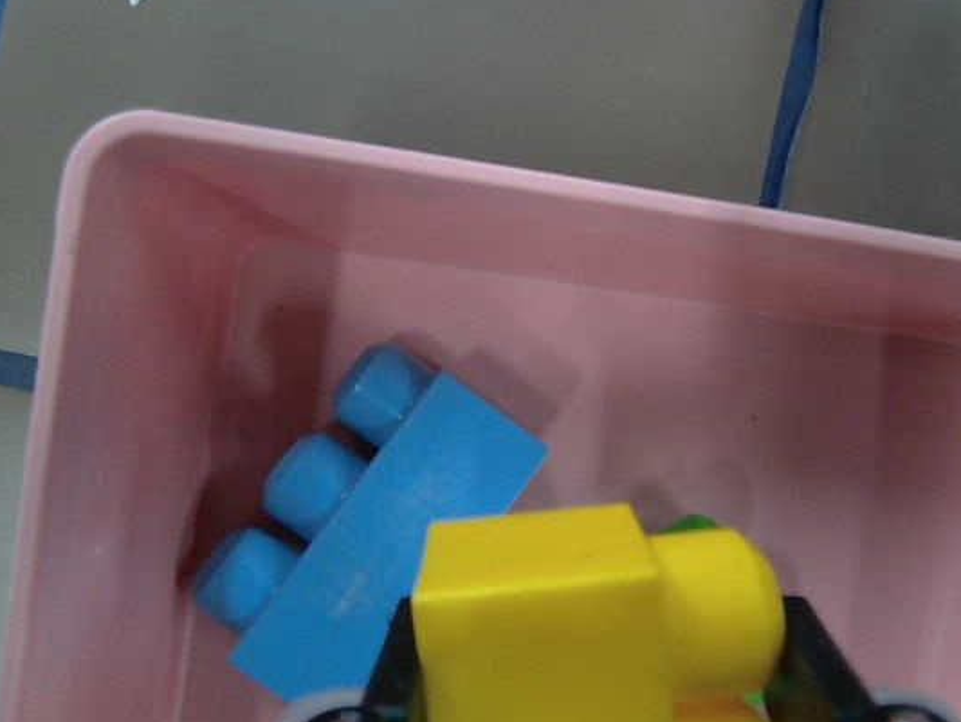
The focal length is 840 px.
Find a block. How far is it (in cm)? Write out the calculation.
Location: (453, 457)
Opposite edges: (251, 675), (467, 388)
Size in the image = √((467 − 251)² + (675 − 388)²) = 359 px
Physical size ≈ 9.2 cm
Depth = focal length × physical size ÷ size in the image = 840 × 9.2 ÷ 359 = 21.5 cm
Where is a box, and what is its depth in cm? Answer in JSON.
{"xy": [889, 403], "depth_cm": 28.1}
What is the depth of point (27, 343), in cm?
24.5
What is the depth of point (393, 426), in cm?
22.6
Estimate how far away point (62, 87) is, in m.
0.247
